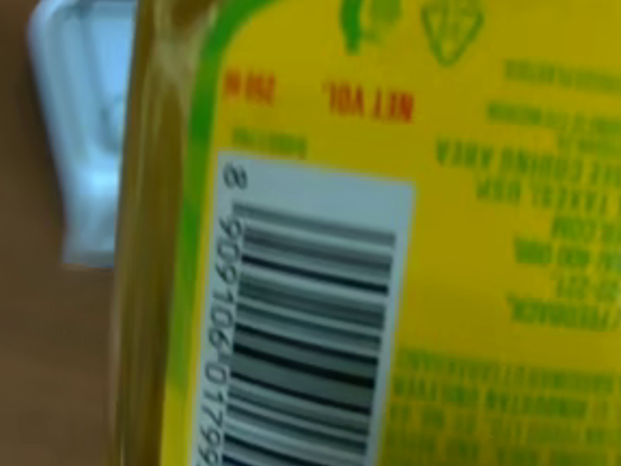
### What is the distance between the camera and the spot at (106, 262)? Roughly is fine.
38 cm

### The spot at (391, 76) or the spot at (89, 130), farther from camera?
The spot at (89, 130)

### Tell me the distance from the viewpoint to the spot at (14, 152). Roughly is fine.
39 cm

### Distance of the spot at (104, 119) from the lens? Roughly is fine.
34 cm

### Tell me the distance from the camera to the spot at (61, 400). Roughly is fine.
35 cm

### Give me the range from the camera to the spot at (341, 456). Roughly is fine.
5 cm

